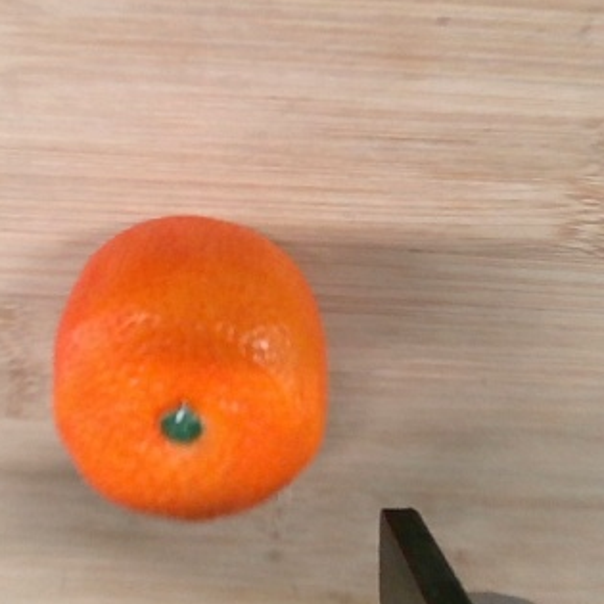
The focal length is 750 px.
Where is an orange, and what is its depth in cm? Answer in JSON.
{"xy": [192, 342], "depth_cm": 15.1}
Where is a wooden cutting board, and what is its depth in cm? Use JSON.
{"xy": [534, 179], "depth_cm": 19.3}
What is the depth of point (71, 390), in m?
0.16
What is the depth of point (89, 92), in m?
0.19
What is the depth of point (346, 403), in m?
0.21
